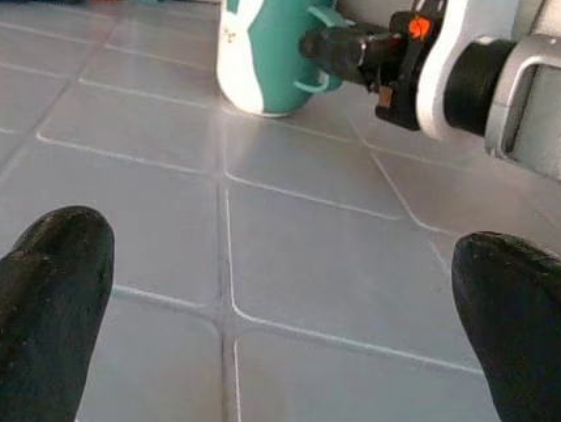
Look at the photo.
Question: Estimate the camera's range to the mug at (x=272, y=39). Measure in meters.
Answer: That's 0.345 meters.

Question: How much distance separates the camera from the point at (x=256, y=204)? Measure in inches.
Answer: Estimated at 10.6 inches.

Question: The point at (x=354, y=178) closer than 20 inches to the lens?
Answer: Yep.

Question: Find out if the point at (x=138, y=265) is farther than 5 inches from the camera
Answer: Yep.

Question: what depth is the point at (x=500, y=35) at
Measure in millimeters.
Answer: It's 259 millimeters away.

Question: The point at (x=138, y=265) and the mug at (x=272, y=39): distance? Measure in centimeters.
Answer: Close to 19.8 centimeters.

